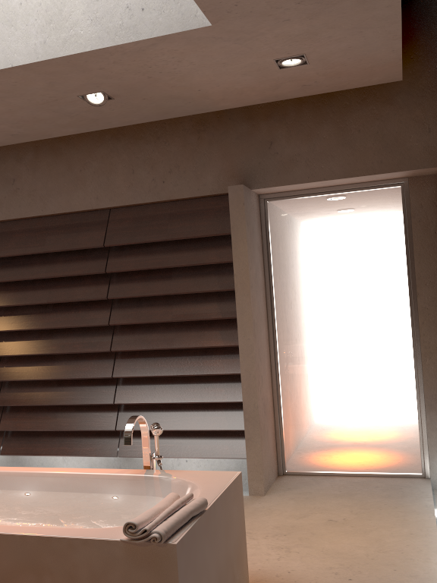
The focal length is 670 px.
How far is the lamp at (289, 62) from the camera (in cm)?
357.2
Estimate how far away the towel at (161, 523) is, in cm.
232.0
